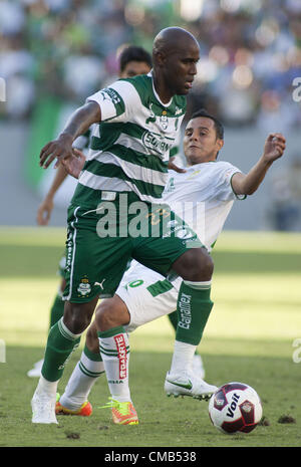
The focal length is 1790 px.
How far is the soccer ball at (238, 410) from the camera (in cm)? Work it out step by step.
Edge pixels: (208, 407), (262, 407)
Real size ≈ 29.9 cm
Size in the image = 262 − 208 = 54 px
Distance = focal length × real size ÷ size in the image = 1790 × 29.9 ÷ 54 = 991.1 cm
